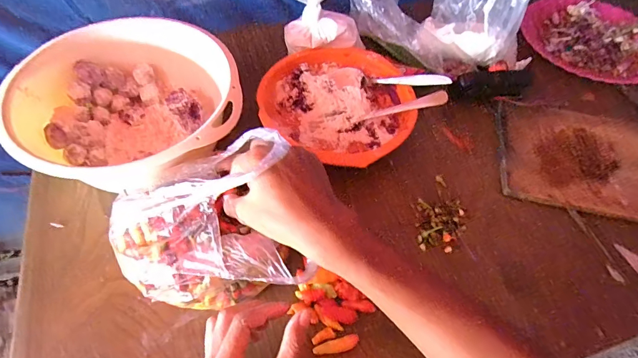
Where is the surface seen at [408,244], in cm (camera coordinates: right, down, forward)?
(10.0, 7.3, 42.5)

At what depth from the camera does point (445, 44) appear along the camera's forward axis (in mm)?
553

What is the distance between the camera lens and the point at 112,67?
49.8 cm

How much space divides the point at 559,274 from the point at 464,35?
343 millimetres

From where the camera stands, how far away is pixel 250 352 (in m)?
0.358

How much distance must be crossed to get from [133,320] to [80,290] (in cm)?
6.6

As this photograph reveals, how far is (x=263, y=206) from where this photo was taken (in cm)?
32.1

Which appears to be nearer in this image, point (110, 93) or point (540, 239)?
point (540, 239)

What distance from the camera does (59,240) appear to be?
42.0 centimetres

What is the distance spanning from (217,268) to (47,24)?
0.632 metres

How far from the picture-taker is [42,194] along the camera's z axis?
1.466 ft

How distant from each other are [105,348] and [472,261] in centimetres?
38.3

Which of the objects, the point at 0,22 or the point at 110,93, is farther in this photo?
the point at 0,22

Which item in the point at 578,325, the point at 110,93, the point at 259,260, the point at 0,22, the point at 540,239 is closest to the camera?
the point at 259,260

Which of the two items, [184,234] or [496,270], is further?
[496,270]

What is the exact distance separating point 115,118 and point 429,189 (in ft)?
1.385

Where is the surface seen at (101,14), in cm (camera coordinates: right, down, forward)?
(-38.5, -29.2, 67.1)

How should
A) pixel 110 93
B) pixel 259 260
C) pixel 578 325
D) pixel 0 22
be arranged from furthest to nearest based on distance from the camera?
1. pixel 0 22
2. pixel 110 93
3. pixel 578 325
4. pixel 259 260

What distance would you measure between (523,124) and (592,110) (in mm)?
113

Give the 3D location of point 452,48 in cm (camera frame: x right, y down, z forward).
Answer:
(19.5, -19.0, 55.2)

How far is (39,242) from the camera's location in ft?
1.370

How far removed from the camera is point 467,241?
43.4cm

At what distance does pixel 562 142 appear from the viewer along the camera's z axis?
1.644 ft
